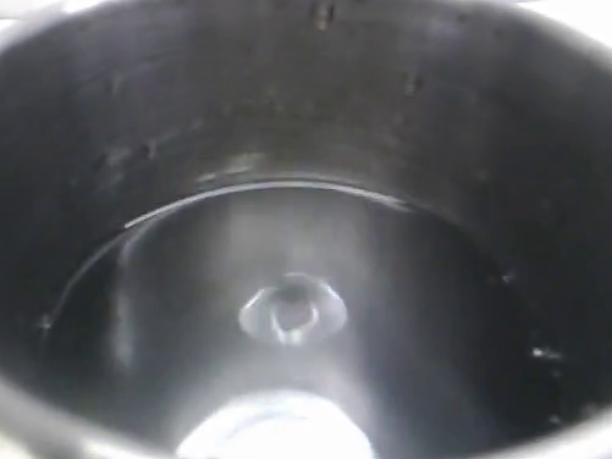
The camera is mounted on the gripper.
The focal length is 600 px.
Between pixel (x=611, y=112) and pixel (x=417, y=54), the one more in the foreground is pixel (x=611, y=112).
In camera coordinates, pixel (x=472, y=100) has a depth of 10.4 centimetres.
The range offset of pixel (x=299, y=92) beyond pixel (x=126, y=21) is 2.4 centimetres.
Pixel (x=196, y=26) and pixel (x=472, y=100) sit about 4.9 centimetres from each other.
